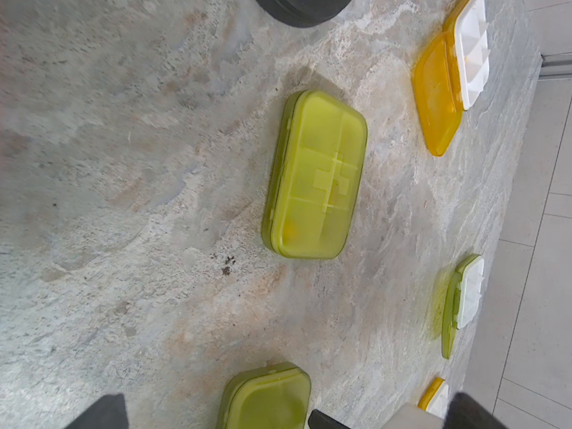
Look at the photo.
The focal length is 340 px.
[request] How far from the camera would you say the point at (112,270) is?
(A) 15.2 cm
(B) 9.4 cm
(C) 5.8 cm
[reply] (A)
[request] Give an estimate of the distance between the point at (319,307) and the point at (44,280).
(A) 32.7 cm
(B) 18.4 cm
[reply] (B)
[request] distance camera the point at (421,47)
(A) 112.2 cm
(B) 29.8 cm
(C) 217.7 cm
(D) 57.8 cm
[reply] (B)
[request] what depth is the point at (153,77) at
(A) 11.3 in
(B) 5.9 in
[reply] (B)
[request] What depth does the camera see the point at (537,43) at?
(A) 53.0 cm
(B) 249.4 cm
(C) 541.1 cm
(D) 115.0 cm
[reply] (A)
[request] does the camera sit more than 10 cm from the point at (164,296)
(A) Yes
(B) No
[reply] (A)
